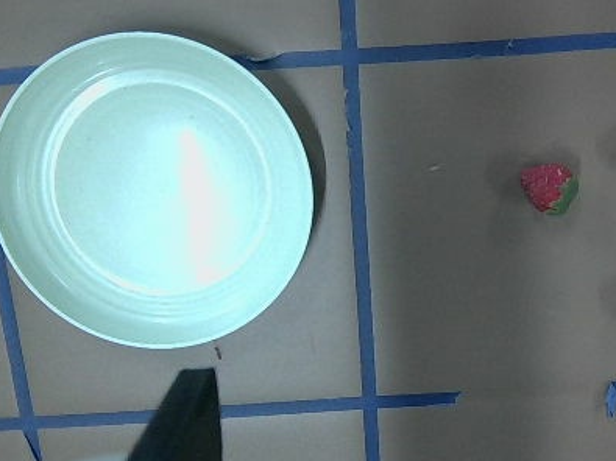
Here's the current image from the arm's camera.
(1) Estimate the camera's range to the pale mint-green plate at (150, 189). Measure in cm. Digits only.
Solution: 47.7
(2) What is the Euclidean distance between the pale mint-green plate at (150, 189) and the surface at (219, 97)? Measure in cm. Digits only.
Solution: 7.6
(3) Is the surface at (240, 288) less than 90cm away from where the picture was taken? Yes or no?
Solution: yes
(4) Report the point-to-point distance between the surface at (39, 190) and the surface at (17, 131). Measure in cm. Digits only.
Solution: 3.9
(5) What's the distance to the surface at (17, 131) from the camera position? Measure in cm. Digits only.
Solution: 46.3
(6) What depth does the camera see the surface at (189, 119) at? Measure in cm. Digits only.
Solution: 46.2
(7) the depth at the surface at (219, 97)? Measure in cm. Digits only.
Solution: 45.3
